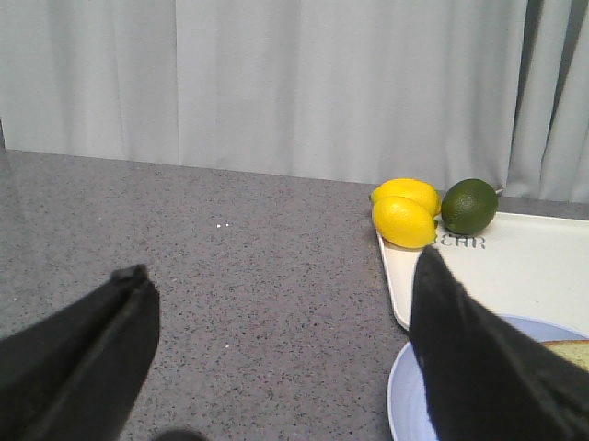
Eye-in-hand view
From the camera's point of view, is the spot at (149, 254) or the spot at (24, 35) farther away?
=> spot at (24, 35)
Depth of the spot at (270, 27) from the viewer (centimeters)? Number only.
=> 64.5
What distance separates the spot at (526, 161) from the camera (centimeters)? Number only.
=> 70.4
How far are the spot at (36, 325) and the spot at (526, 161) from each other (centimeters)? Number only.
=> 75.1
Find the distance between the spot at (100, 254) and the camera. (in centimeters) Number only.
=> 50.5
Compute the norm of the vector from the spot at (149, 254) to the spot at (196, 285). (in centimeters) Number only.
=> 7.9
